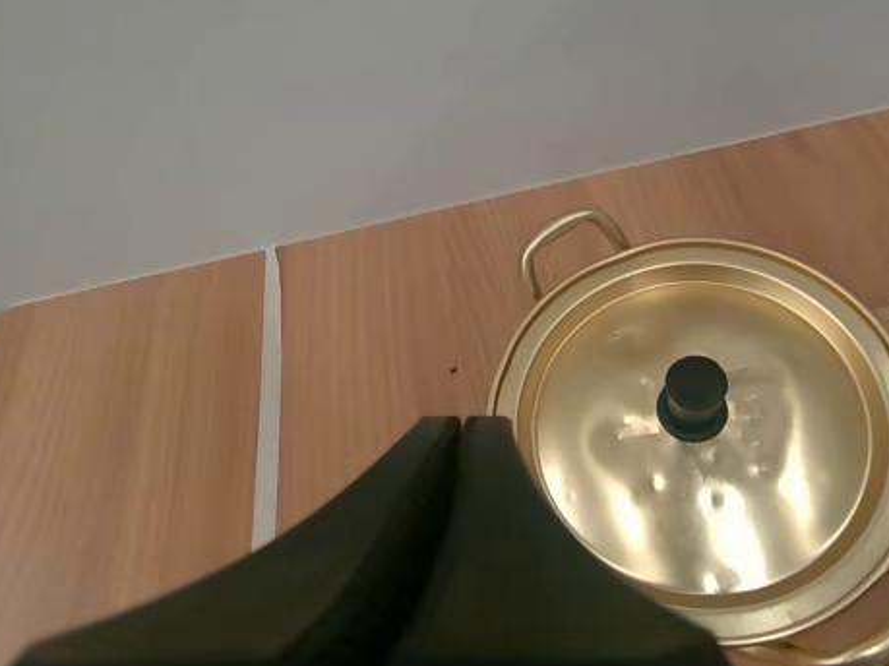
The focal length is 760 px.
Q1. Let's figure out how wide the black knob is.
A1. around 2.5 centimetres

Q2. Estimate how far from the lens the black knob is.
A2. around 27.8 centimetres

